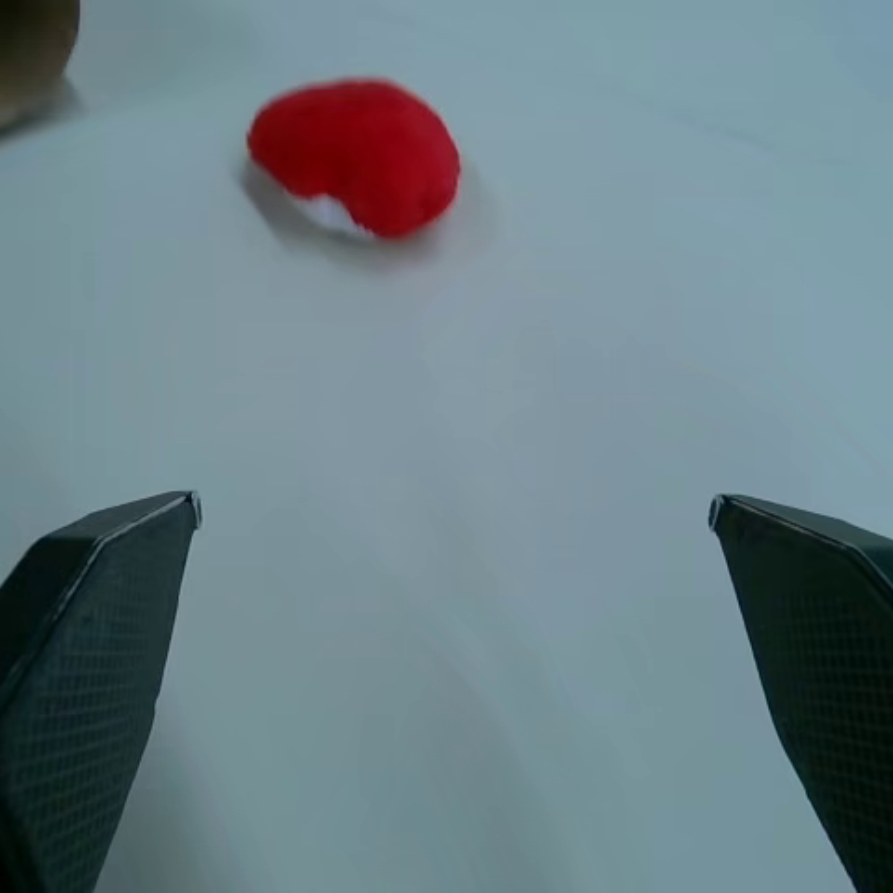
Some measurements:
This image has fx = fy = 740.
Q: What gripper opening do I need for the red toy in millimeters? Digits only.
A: 59
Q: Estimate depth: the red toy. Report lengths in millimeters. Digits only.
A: 213
